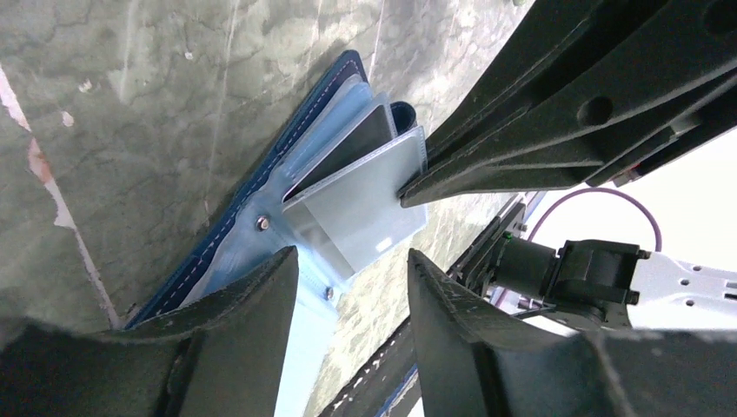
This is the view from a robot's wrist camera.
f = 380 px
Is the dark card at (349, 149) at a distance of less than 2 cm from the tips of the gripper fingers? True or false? False
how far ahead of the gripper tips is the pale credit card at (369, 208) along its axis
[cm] 2.3
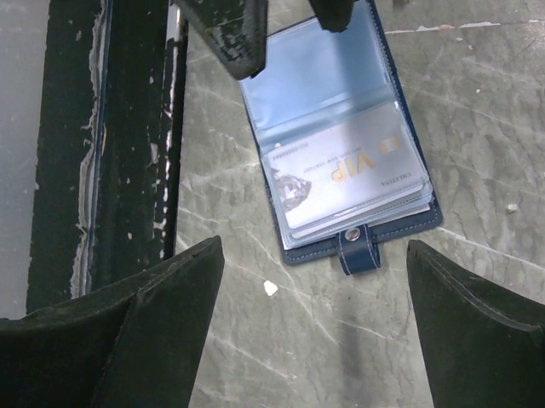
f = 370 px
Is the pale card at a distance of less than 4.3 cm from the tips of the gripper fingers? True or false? False
